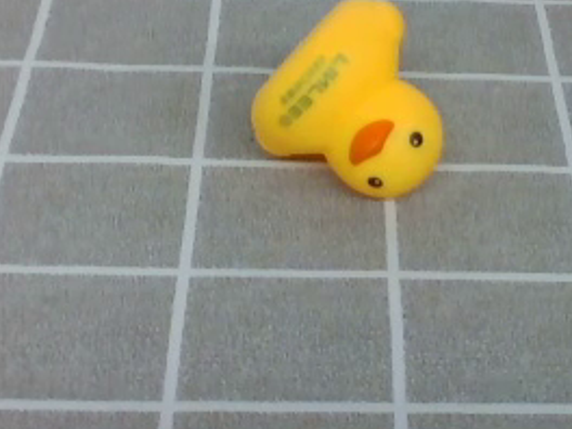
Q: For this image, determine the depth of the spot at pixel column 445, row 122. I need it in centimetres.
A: 35.5 cm or so.
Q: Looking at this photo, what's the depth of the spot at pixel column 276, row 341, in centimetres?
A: Around 29.5 cm.
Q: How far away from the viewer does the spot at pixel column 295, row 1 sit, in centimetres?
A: Roughly 39.9 cm from the viewpoint.
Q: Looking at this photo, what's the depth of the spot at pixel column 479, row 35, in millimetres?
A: It's about 386 mm away.
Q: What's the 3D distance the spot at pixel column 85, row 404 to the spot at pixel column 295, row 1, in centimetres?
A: Around 16.3 cm.
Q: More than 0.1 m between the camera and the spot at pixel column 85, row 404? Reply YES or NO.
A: YES
